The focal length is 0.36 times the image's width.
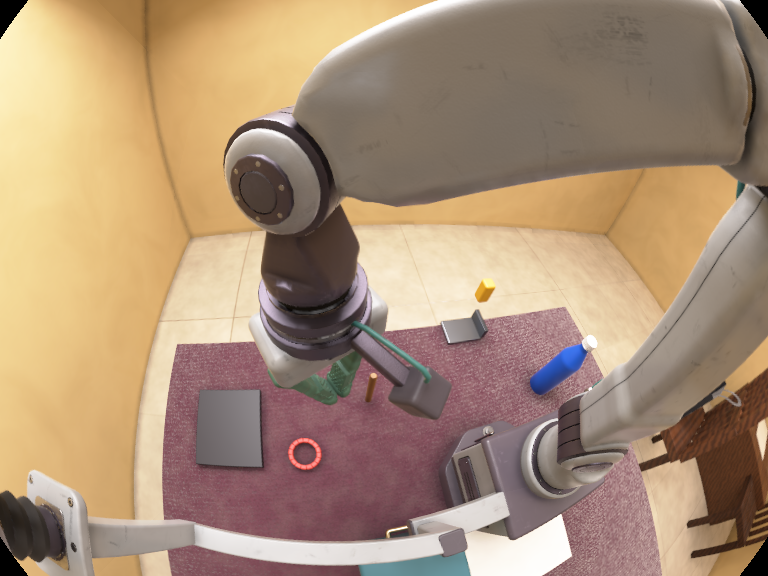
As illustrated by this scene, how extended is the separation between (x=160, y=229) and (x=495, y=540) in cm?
216.4

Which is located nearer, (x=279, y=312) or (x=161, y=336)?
(x=279, y=312)

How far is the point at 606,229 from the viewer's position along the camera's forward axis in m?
2.77

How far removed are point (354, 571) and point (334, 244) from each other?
0.57 metres

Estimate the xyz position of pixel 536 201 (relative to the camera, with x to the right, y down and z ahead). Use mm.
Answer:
(1452, -824, 2263)

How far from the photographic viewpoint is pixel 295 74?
119.2 centimetres

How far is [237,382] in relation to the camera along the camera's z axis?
53.4cm

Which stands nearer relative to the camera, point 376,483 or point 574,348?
point 376,483

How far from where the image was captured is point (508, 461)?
0.989ft

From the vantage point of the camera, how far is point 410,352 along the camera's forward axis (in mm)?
648

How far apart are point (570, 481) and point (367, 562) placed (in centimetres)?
25.0

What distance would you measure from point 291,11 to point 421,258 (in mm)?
1843

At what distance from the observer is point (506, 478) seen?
0.934 ft

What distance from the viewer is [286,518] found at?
36.6 centimetres

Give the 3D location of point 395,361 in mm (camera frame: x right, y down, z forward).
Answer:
(6, 41, 150)

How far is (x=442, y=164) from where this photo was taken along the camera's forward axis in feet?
0.22

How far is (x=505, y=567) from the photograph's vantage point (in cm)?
31.1

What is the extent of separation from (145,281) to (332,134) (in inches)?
70.58

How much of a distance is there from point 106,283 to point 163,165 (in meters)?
0.94

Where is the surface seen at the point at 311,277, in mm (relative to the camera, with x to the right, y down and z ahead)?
(-31, -5, 117)

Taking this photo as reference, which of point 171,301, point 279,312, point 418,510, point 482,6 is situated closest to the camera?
point 482,6

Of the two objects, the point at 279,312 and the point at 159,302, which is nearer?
the point at 279,312

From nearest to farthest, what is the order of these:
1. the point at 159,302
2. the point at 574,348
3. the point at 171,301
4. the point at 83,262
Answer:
the point at 574,348 → the point at 83,262 → the point at 159,302 → the point at 171,301
